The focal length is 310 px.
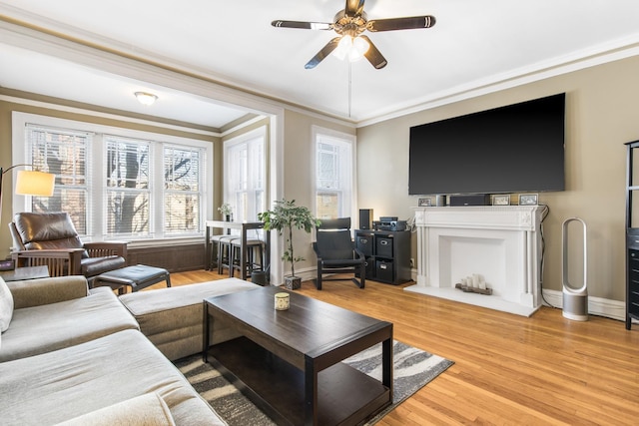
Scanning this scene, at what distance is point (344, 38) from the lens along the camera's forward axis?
97.3 inches

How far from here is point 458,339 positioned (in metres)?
2.56

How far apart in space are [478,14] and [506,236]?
235cm

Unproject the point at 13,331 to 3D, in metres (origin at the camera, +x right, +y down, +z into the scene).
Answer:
(-1.58, 0.61, 1.58)

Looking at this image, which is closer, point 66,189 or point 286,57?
point 286,57

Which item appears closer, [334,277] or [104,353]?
[104,353]

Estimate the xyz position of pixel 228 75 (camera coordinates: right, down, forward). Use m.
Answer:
(-1.08, -1.63, 3.63)

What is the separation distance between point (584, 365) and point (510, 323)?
0.79 meters

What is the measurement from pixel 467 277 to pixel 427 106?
8.08ft

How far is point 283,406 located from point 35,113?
5.14 meters

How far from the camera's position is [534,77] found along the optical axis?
11.4ft

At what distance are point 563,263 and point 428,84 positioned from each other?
257 cm

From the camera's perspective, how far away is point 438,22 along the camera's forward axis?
8.66 ft

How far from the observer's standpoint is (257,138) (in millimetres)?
5113

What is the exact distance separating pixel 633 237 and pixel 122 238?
6298 mm

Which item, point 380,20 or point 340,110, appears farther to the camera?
point 340,110

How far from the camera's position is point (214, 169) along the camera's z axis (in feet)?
19.4

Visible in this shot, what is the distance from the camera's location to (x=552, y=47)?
9.97 feet

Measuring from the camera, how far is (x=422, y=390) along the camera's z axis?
186cm

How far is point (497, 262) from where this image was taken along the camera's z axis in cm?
376

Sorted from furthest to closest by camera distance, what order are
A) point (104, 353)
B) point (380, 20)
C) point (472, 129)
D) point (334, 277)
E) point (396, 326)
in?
point (334, 277) → point (472, 129) → point (396, 326) → point (380, 20) → point (104, 353)

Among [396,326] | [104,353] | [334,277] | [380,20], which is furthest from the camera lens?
[334,277]

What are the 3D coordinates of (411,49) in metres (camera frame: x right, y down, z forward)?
(0.93, -1.64, 3.07)
